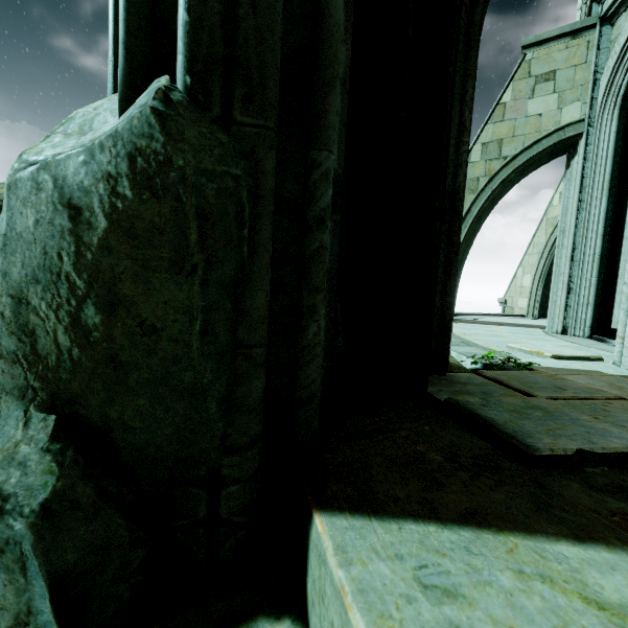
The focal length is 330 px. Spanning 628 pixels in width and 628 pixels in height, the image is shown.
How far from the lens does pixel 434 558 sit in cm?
79

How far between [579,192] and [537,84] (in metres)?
2.67

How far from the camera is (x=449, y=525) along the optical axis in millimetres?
908

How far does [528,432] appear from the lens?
1.87 metres

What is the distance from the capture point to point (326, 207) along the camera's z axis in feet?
3.94

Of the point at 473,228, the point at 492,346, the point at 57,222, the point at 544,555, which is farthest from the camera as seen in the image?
the point at 473,228

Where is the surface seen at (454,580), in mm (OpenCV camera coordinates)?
(303, 578, 732)

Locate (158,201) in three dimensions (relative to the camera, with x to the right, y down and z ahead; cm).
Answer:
(-42, -31, 90)

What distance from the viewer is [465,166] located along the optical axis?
3001 mm

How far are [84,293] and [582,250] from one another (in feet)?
29.2

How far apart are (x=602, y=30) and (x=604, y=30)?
0.04 metres

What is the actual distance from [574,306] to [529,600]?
8.32 m

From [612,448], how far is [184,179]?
2.32m

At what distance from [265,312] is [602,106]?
9244 mm

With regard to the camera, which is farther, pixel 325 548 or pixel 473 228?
pixel 473 228

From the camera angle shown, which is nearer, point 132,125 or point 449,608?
point 449,608

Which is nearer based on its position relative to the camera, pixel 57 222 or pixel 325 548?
pixel 325 548

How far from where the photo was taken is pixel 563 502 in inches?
41.2

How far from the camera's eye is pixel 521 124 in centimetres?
769

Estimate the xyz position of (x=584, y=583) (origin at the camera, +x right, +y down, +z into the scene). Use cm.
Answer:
(59, 59, 74)

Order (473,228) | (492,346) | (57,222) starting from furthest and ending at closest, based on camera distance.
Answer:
(473,228) > (492,346) > (57,222)

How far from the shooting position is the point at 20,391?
100 centimetres

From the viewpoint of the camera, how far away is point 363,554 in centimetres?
79
